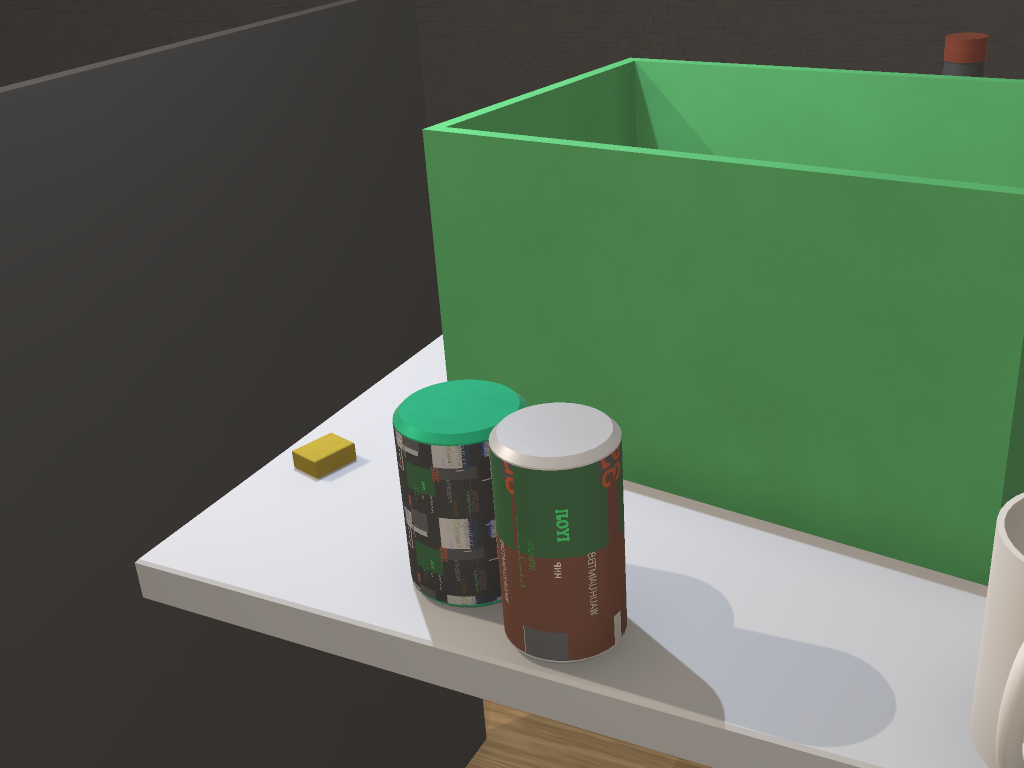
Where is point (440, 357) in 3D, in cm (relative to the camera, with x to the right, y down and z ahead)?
(-6.0, -2.2, 96.7)

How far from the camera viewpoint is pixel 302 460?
31.43 inches

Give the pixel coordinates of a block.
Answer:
(324, 455)

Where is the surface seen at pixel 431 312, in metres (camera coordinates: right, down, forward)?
(-0.104, -0.092, 1.497)

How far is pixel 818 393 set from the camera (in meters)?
0.653

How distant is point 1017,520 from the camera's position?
0.513 m

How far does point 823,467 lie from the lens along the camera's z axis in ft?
2.198

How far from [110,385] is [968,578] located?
2.374 ft

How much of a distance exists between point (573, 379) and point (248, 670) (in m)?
0.676

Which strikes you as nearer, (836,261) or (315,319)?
(836,261)

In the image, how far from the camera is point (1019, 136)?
0.775 metres

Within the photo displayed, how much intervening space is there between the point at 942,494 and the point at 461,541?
0.263 metres

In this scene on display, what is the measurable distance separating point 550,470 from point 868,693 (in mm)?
191

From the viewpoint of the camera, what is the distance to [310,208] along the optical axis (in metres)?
1.241

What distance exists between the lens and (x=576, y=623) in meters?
0.585

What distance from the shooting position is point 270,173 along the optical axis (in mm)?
1174

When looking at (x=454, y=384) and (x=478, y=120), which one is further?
(x=478, y=120)

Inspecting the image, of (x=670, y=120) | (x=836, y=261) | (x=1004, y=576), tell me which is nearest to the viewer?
(x=1004, y=576)
